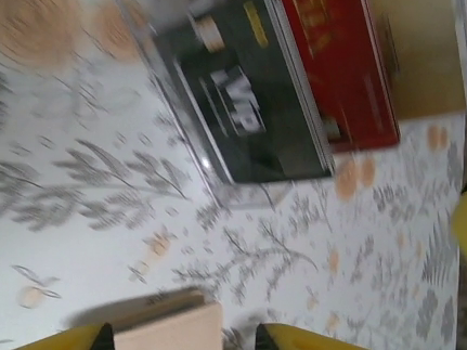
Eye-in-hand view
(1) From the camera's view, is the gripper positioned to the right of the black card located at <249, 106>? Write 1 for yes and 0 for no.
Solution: 0
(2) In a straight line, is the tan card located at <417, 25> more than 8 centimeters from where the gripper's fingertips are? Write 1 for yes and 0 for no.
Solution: 1
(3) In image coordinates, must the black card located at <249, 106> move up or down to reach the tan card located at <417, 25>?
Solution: up
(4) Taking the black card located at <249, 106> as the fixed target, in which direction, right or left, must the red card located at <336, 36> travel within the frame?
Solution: left
